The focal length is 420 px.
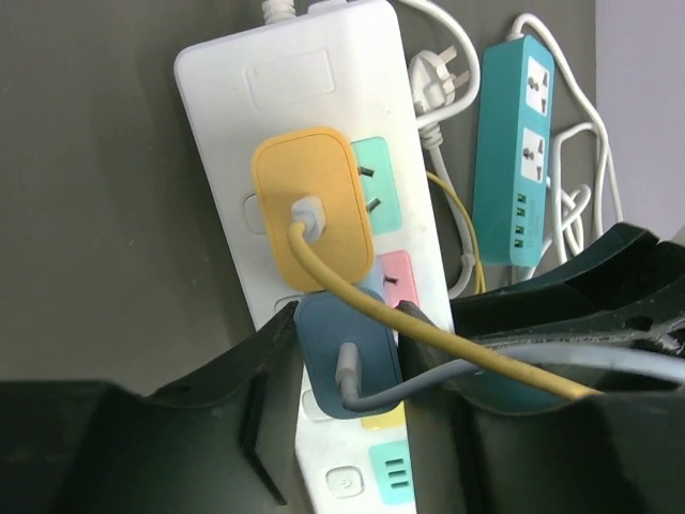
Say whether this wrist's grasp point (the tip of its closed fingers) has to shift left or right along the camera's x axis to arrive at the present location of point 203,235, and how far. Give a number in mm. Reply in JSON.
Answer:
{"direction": "left", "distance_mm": 60}

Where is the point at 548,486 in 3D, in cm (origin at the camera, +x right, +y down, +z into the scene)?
(2.0, 2.3, 4.1)

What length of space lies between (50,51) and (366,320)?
0.434 feet

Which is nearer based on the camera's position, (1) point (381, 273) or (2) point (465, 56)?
(1) point (381, 273)

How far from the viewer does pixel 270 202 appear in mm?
127

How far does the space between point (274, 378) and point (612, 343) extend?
0.407 feet

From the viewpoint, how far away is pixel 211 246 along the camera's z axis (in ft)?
0.568

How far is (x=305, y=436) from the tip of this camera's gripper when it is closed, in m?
0.063

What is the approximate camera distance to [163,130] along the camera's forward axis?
15.8cm

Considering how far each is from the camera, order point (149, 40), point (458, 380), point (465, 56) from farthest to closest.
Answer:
point (465, 56), point (149, 40), point (458, 380)

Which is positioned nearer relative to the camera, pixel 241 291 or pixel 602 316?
pixel 602 316

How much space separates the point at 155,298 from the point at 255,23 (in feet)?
0.405

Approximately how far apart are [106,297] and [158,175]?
0.160 feet

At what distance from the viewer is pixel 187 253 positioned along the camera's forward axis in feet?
0.547

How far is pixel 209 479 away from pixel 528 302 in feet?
0.554

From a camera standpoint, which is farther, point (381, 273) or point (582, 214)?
point (582, 214)

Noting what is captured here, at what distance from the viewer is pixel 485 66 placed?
292 mm

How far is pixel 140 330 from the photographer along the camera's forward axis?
0.513ft

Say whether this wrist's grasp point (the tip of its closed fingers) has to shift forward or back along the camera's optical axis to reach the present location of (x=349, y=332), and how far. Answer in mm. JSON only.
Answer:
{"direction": "back", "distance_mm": 29}

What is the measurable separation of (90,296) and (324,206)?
90 mm

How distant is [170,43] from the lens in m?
0.157

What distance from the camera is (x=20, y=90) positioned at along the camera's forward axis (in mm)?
129

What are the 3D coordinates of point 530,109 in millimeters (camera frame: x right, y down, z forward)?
(124, -100, 281)

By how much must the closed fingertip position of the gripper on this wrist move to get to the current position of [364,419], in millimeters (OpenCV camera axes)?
(6, 48, 23)

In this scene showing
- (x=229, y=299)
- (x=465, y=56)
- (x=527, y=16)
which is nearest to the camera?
(x=229, y=299)

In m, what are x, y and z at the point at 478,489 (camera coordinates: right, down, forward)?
(0.019, 0.034, 0.061)

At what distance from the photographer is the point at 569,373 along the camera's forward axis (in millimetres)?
157
